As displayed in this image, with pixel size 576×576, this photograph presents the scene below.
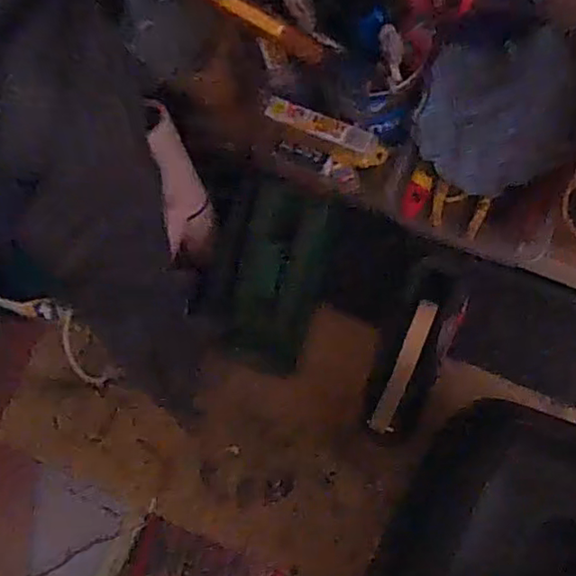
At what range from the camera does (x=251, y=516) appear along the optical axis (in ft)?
2.204

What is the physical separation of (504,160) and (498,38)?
0.099 m

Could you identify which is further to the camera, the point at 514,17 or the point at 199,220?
the point at 199,220

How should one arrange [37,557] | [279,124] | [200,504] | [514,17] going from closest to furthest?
[514,17]
[279,124]
[200,504]
[37,557]

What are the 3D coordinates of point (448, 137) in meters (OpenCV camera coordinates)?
(0.143, -0.131, 0.525)

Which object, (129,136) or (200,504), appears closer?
(129,136)

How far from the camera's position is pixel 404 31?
47.2 centimetres

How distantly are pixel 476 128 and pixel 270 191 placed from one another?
0.209 m

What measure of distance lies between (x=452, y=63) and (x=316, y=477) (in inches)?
18.03

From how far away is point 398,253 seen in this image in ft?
1.959

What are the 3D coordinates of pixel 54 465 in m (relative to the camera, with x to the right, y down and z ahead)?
(-0.495, 0.388, 1.326)

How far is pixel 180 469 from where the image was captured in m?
0.706

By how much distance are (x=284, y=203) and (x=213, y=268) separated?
0.100 m

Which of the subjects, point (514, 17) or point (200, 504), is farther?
point (200, 504)

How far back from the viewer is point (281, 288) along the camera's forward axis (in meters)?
0.646

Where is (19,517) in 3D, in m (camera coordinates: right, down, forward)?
(-0.551, 0.483, 1.278)

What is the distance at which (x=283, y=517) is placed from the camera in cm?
67.2

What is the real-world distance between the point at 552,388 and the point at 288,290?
319mm

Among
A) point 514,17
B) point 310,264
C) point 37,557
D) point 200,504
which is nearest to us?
point 514,17

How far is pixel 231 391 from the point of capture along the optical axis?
70.3cm

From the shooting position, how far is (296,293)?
64.7 cm

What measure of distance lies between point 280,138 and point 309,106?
41 mm

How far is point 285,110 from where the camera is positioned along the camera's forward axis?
0.557 meters
